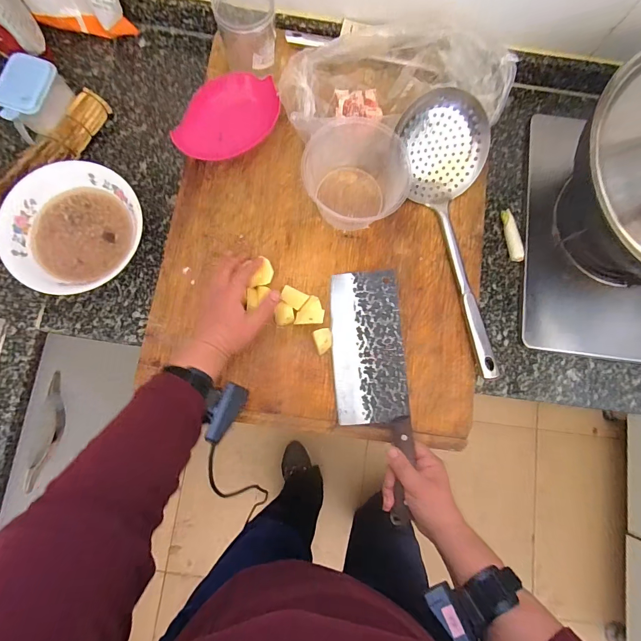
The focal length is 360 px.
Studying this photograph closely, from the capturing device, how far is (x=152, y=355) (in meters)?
0.488

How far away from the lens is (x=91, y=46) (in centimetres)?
57.1

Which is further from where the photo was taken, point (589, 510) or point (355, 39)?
point (589, 510)

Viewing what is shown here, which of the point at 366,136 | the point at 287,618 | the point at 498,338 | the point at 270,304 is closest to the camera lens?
the point at 287,618

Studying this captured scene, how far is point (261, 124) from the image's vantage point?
0.521 m

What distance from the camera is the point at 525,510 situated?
4.091ft

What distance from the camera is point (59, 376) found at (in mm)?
635

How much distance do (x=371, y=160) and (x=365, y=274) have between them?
165 mm

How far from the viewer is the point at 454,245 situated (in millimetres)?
522

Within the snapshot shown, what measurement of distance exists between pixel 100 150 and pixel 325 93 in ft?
1.175

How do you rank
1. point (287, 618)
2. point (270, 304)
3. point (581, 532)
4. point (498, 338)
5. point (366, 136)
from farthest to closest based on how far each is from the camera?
point (581, 532), point (498, 338), point (366, 136), point (270, 304), point (287, 618)

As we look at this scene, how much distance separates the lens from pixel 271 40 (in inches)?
19.79

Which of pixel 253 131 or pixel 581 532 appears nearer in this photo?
pixel 253 131

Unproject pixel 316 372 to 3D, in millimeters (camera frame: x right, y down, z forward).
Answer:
(-5, 72, 498)

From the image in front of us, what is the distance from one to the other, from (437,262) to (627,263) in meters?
0.218

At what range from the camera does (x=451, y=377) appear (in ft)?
1.655

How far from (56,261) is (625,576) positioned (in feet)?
5.610

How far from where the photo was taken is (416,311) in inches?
20.32

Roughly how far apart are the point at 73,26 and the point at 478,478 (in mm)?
1586

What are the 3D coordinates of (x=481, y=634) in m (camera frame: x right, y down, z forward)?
(0.155, 0.302, 0.346)

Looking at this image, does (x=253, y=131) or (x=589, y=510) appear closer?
(x=253, y=131)

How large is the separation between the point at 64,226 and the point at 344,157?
0.412 metres

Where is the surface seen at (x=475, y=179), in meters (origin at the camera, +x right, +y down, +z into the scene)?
(0.228, -0.207, 0.528)
